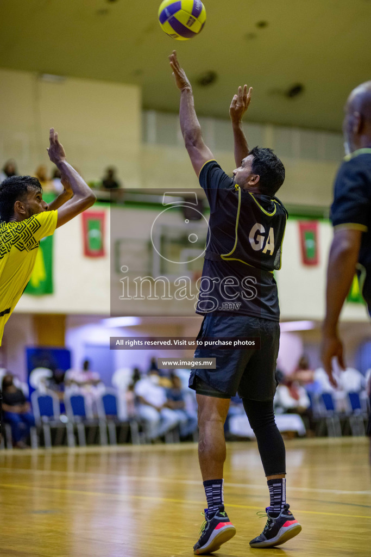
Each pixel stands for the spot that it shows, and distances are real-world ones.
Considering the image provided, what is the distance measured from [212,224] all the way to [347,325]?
59.1 ft

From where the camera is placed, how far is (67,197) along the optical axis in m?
4.12

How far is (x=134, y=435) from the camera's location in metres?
14.6

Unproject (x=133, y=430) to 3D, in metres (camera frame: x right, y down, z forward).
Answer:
(-1.13, 3.34, 14.59)

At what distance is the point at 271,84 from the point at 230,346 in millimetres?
18377

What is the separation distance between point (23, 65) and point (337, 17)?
28.0ft

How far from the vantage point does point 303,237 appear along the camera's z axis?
17.3 m

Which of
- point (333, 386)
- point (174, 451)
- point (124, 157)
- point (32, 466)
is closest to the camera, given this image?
point (333, 386)

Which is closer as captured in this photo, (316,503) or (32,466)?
(316,503)

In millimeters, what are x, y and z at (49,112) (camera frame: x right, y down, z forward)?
(-3851, -4687, 18750)

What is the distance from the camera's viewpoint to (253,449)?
40.4 feet

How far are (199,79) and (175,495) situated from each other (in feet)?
54.0

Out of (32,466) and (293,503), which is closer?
(293,503)

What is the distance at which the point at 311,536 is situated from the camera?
354 centimetres

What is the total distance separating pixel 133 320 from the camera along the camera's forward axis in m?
18.0

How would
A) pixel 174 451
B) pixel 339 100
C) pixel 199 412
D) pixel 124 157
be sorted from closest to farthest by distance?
pixel 199 412
pixel 174 451
pixel 124 157
pixel 339 100

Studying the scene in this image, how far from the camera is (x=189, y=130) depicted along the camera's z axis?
340 cm

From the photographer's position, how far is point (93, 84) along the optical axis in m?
19.6

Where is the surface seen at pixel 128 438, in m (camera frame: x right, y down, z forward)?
(-1.28, 3.57, 14.88)

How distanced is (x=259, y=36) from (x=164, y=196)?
506 centimetres

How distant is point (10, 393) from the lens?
13070 millimetres

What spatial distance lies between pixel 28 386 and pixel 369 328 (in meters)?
11.4

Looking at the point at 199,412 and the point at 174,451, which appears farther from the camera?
the point at 174,451
